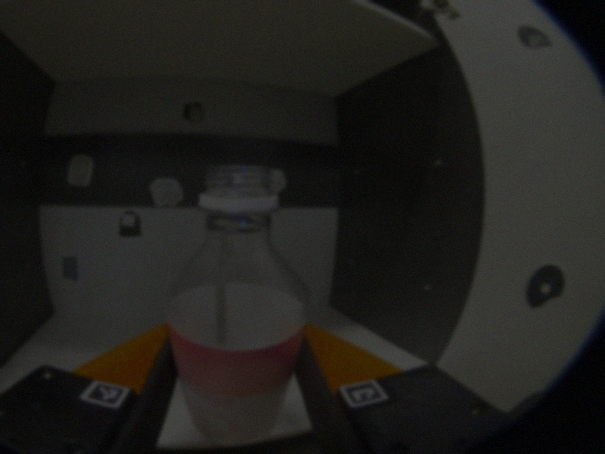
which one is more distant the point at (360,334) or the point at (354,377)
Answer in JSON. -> {"value": "point at (360,334)"}
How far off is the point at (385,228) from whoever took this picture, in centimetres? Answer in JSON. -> {"value_cm": 35.0}
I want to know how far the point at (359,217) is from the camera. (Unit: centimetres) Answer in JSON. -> {"value_cm": 40.0}
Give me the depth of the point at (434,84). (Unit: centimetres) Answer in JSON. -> {"value_cm": 24.0}
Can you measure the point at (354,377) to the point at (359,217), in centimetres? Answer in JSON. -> {"value_cm": 32.7}
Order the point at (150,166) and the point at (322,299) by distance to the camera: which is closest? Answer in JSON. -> {"value": "point at (150,166)"}
